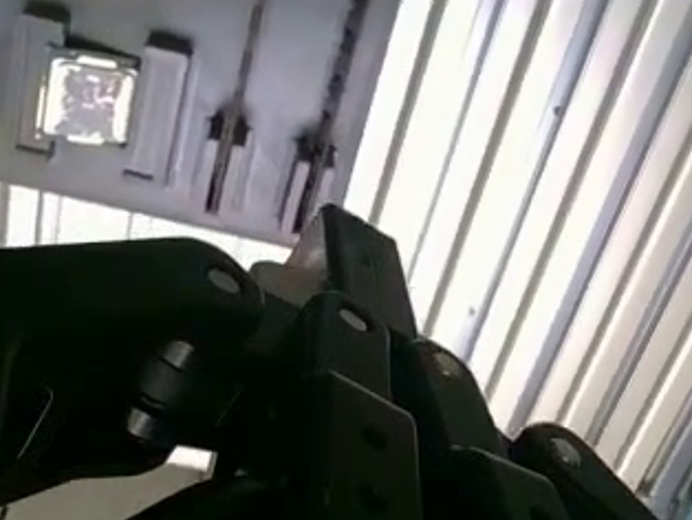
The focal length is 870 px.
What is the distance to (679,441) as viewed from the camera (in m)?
0.44

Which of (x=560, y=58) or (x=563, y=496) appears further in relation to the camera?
(x=560, y=58)

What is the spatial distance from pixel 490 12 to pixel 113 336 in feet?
0.92

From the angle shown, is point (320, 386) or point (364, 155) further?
point (364, 155)

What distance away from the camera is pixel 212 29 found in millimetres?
333

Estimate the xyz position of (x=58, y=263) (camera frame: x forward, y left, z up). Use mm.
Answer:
(98, 33, 0)

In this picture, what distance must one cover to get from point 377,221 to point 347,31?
85mm

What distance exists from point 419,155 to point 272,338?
0.26m

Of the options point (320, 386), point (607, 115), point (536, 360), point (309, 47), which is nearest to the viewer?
point (320, 386)

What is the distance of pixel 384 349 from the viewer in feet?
0.38

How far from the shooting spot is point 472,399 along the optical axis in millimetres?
119

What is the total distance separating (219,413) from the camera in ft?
0.36

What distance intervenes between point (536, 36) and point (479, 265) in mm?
102

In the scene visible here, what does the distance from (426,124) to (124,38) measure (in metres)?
0.12

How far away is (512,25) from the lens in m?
0.34

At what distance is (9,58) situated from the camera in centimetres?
33.4

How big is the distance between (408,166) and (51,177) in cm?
14.8

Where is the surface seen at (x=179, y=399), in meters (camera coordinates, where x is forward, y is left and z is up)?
(0.106, 0.020, -0.017)

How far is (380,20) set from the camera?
337 millimetres

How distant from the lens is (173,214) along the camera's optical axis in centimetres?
36.6

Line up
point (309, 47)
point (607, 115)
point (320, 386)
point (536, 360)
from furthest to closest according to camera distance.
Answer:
point (536, 360), point (607, 115), point (309, 47), point (320, 386)

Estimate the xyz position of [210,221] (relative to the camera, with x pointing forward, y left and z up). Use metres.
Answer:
(0.368, 0.057, 0.016)
